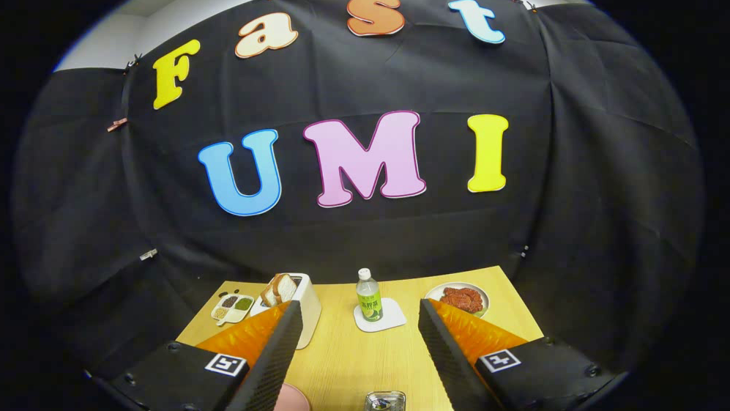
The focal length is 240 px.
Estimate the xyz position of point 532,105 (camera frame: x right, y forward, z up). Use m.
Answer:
(0.637, 0.669, 0.444)

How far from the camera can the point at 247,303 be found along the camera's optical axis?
746 mm

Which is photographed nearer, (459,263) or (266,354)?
(266,354)

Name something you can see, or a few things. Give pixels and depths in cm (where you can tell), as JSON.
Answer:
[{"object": "wooden table", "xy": [341, 371], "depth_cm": 45.6}, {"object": "wire cutlery holder", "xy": [385, 408]}, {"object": "pink plate", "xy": [290, 408]}, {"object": "green bottle", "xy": [367, 296], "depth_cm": 57.1}]

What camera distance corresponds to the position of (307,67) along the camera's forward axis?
0.635m

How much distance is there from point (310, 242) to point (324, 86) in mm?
618

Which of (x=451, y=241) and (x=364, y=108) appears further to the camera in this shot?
(x=451, y=241)

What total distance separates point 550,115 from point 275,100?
1.032m

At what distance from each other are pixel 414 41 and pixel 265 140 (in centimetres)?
63.2

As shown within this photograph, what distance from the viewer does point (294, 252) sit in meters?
0.867

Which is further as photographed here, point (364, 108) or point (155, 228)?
point (155, 228)

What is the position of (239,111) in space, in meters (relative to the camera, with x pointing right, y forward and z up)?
(-0.423, 0.681, 0.370)

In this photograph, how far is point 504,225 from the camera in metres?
0.838

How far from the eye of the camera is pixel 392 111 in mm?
690

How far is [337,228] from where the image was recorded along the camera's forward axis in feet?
2.725

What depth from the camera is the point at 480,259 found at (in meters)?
0.888

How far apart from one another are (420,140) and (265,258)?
2.502ft

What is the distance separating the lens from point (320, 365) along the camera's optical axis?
48.2 cm
